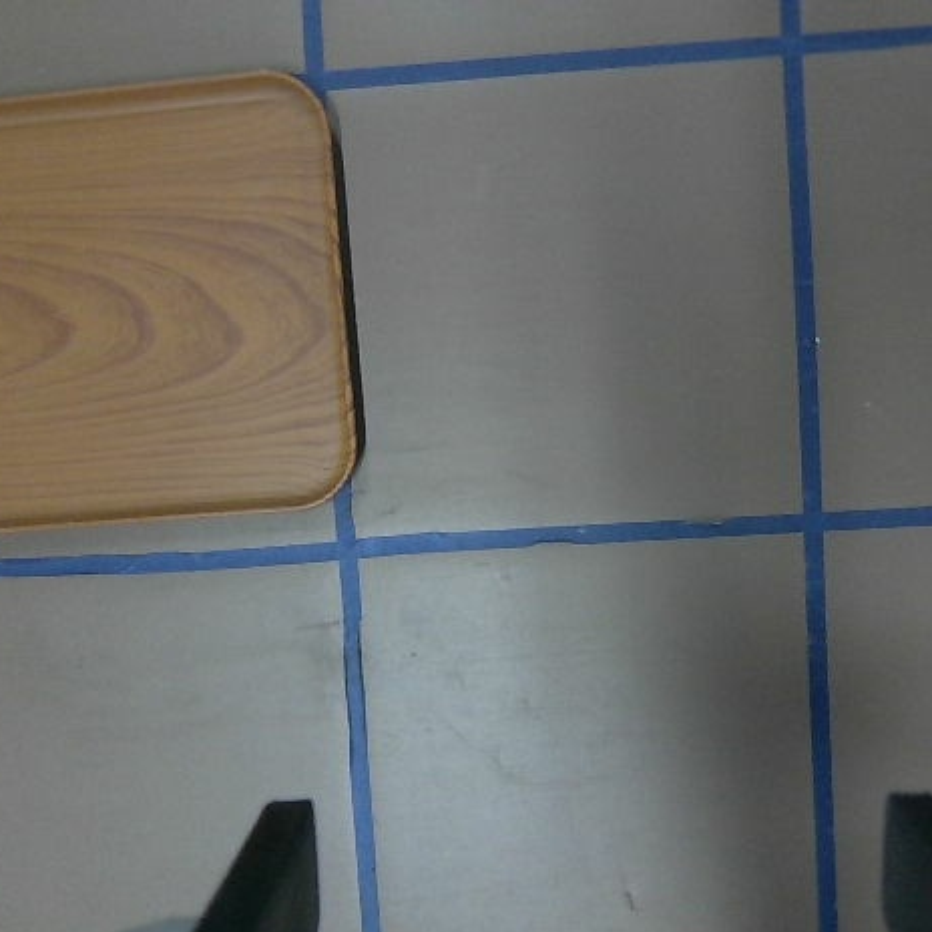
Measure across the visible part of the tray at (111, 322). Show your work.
True size ≈ 22.0 cm
Edges: (85, 92), (117, 519)
Apparent size = √((117 - 85)² + (519 - 92)²) = 428 px
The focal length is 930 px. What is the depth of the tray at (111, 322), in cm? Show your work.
Depth = focal length × true size / apparent size = 930 × 22.0 / 428 = 47.8 cm
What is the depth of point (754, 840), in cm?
48.6
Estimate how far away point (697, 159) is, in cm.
46.9
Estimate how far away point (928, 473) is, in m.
0.473
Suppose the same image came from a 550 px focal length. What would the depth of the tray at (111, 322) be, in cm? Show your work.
Depth = focal length × true size / apparent size = 550 × 22.0 / 428 = 28.3 cm
